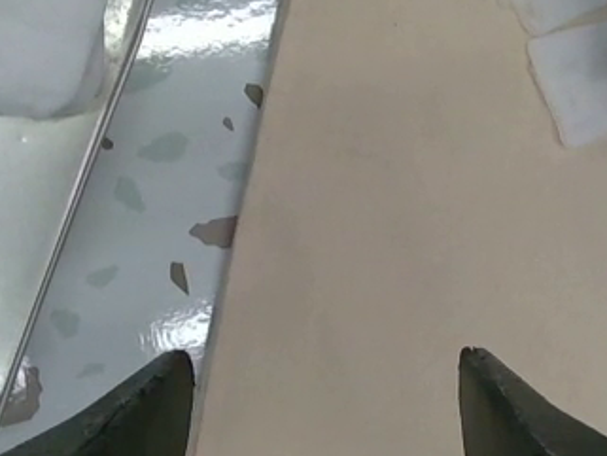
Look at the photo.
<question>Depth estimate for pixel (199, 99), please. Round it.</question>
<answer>around 26 cm</answer>
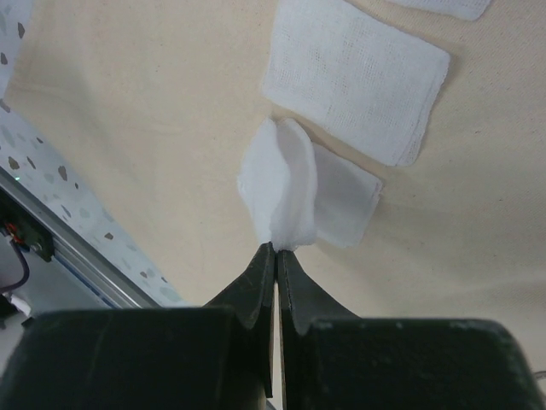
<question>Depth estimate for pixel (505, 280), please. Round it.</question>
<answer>around 14 cm</answer>
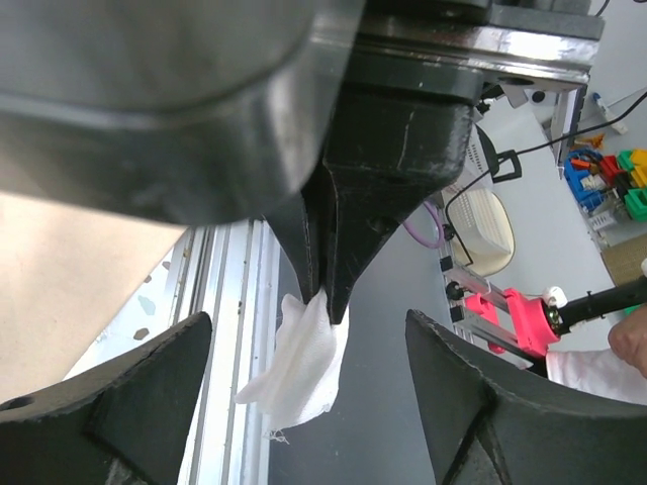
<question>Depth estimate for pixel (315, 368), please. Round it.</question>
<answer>around 16 cm</answer>
